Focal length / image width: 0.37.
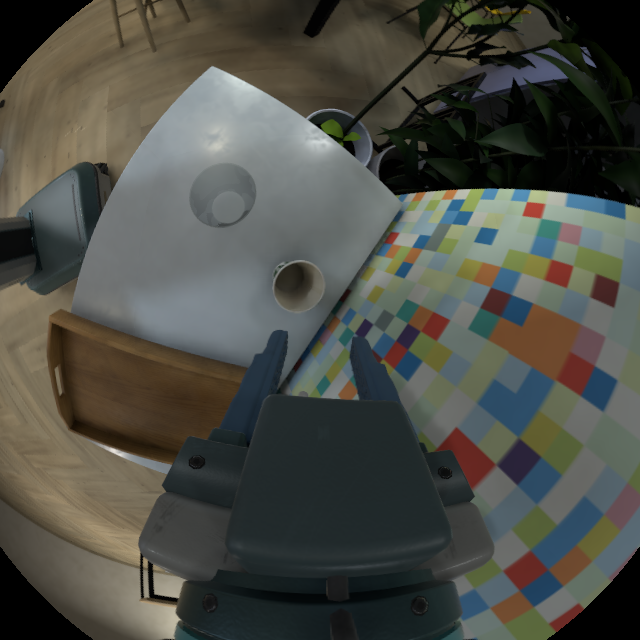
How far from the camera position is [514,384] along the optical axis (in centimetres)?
15.7

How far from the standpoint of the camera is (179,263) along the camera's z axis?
33.5cm

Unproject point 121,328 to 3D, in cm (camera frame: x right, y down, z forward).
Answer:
(-36.8, 1.6, 32.9)

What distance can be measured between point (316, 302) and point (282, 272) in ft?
0.303

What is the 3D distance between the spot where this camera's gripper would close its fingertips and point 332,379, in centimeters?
22.4

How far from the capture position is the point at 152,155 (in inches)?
9.83

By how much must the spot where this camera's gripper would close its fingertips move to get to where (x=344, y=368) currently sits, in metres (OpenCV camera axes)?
(0.039, 0.059, 0.198)

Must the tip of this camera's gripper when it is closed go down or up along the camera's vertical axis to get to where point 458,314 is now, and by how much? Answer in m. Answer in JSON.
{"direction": "up", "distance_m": 0.024}

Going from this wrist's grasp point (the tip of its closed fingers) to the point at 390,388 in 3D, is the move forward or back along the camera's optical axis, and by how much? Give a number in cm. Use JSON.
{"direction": "back", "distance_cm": 6.1}

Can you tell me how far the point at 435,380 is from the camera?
0.758ft

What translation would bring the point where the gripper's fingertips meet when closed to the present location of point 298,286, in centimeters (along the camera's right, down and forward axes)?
(-3.7, -7.6, 24.4)

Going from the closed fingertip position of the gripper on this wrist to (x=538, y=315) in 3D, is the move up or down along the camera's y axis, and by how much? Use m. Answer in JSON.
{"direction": "up", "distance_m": 0.022}

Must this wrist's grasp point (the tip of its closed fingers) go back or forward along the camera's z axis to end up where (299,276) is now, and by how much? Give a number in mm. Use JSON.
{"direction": "forward", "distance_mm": 238}

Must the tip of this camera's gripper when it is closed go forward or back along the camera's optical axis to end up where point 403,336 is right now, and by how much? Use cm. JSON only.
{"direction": "forward", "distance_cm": 13.2}

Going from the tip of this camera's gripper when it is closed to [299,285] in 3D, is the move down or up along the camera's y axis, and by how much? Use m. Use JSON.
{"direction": "up", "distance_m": 0.078}

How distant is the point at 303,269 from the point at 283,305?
8.8cm

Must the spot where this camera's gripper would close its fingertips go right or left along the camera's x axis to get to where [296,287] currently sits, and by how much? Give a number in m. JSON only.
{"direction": "left", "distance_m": 0.041}

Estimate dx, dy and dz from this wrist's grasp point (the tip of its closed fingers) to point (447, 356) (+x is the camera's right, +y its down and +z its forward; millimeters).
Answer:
(141, 23, 64)

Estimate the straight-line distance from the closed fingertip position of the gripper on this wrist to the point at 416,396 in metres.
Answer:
0.148

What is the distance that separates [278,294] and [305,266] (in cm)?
6.1
